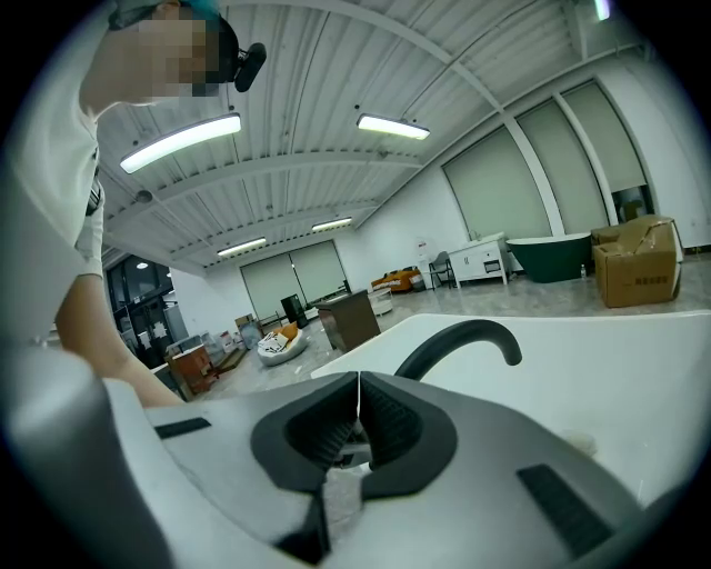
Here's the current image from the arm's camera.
Query: Which is more close to camera, the point at (213,266) or the spout located at (462,340)?
Result: the spout located at (462,340)
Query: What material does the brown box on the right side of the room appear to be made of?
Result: Cardboard
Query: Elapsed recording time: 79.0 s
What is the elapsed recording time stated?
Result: The stated elapsed recording time is 79.0 s.
Query: What's the straight distance from the spout located at (462,340) over to the point at (312,268)? In centimetres, please. A rough figure will do. Write numbers in words.
Result: five hundred thirty-eight centimetres
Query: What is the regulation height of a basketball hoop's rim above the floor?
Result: 10 feet (about 3.05 metres)
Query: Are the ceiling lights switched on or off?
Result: The ceiling lights are switched on.
Query: How far away from the viewer does the point at (472,309) sit? In centimetres, please. A rough figure will do. Write numbers in words.
Result: two hundred one centimetres
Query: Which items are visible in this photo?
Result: The photo shows a gripper, a black curved spout, a white basin or tub, a dark green bathtub, a brown box, a white cabinet, ceiling lights and part of a person.
